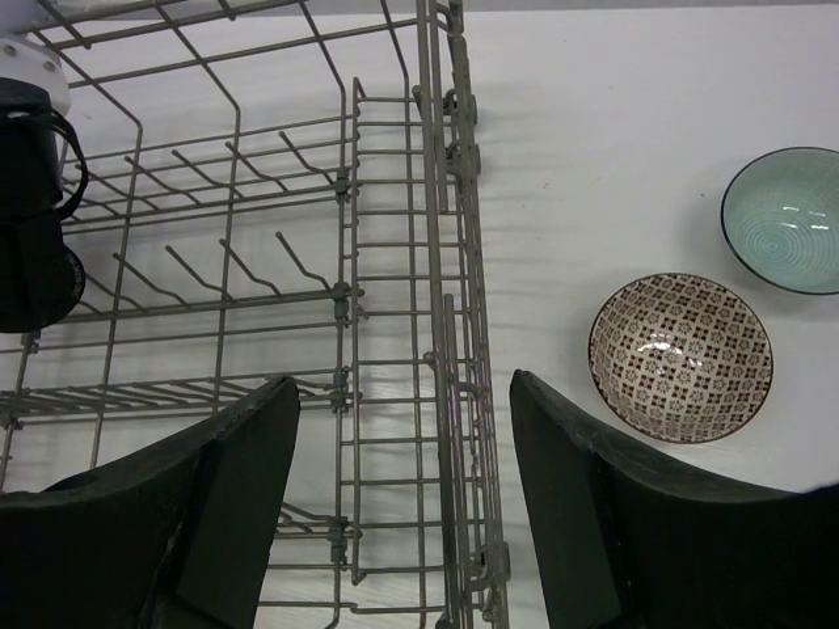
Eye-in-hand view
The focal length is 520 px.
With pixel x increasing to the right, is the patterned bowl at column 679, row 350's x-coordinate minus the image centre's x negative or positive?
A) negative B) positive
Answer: B
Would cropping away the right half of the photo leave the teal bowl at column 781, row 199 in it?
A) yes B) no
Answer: B
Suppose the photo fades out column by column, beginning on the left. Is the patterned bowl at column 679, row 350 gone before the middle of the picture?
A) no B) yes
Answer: A
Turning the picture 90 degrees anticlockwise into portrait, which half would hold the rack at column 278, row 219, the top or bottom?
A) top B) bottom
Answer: B
